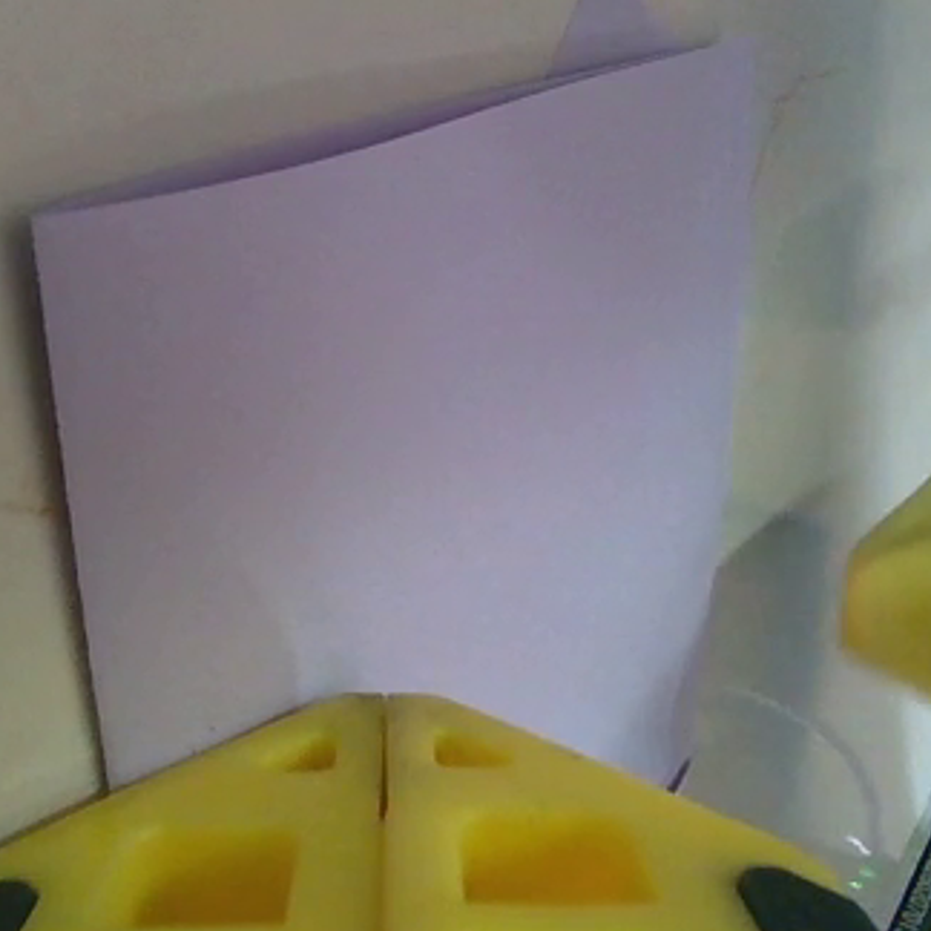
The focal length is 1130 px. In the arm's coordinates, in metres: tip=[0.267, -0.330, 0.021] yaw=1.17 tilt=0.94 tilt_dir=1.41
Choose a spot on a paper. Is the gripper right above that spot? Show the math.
Paper: at (395, 395)
Where the gripper would land: (336, 733)
Error right in the picture ≈ 0.008 m
Error up in the picture ≈ 0.028 m
Picture right, in the arm's axes = (cos(yaw), sin(yaw)) = (cos(1.17), sin(1.17)) = (0.390, 0.921)
Picture up, in the arm's axes = (-sin(yaw), cos(yaw)) = (-0.921, 0.390)
Move = error right × picture right + error up × picture up = 0.008 × (0.390, 0.921) + 0.028 × (-0.921, 0.390) = (-0.023, 0.018) m
Goal = tip + move = (0.267, -0.330) + (-0.023, 0.018) = (0.244, -0.312) m
Distance to move = √((-0.023)² + 0.018²) = 0.029 m
Lined up (within 0.02 m)? 0.029 ≥ 0.02, so no
